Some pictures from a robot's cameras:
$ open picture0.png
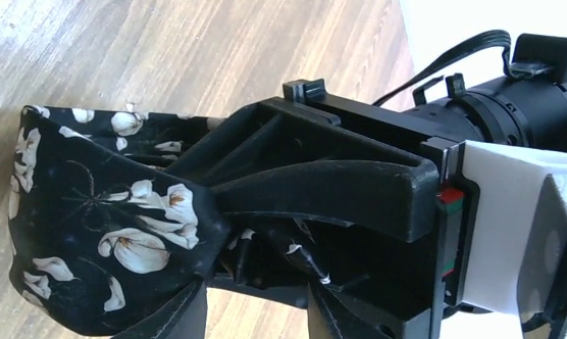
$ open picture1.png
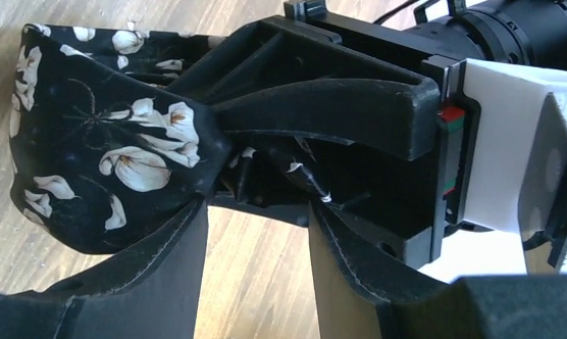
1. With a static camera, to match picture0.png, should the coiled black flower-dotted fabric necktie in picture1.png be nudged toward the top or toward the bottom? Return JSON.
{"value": "toward the bottom"}
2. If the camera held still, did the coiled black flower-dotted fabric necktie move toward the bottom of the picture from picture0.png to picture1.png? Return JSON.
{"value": "no"}
